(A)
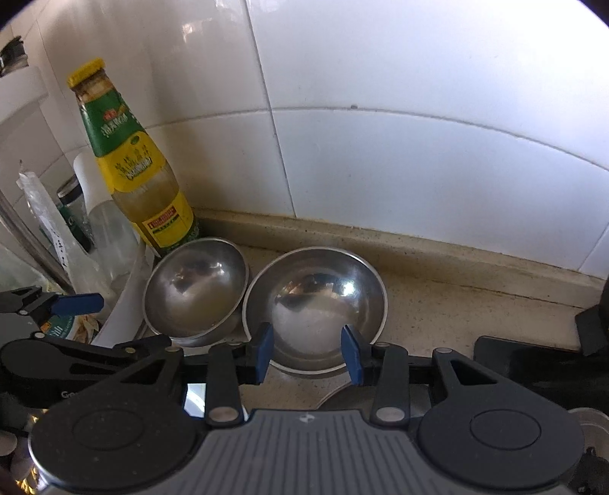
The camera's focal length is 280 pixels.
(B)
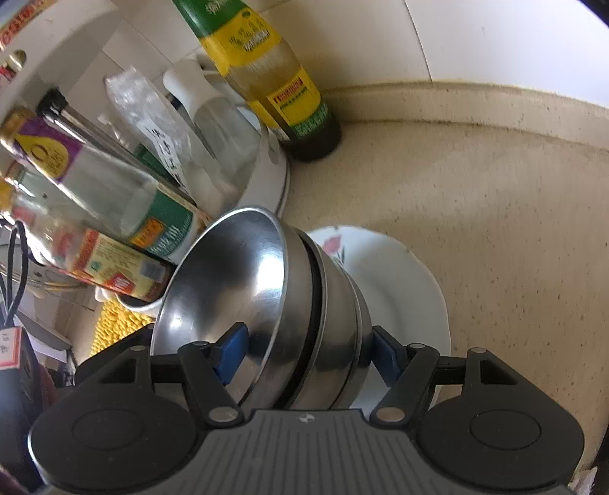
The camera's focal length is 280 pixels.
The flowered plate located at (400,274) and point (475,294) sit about 6.2 cm from each other.
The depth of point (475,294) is 17.7 cm.
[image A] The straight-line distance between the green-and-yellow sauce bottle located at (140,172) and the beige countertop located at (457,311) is 33.8 cm.
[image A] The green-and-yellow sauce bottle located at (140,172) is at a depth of 22.3 cm.
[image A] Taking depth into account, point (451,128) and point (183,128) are 25.6 cm apart.
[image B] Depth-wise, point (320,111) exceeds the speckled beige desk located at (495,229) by 7.9 cm.
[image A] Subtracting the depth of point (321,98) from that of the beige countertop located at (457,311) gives 6.0 cm.
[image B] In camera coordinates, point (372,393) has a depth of 15.2 cm.
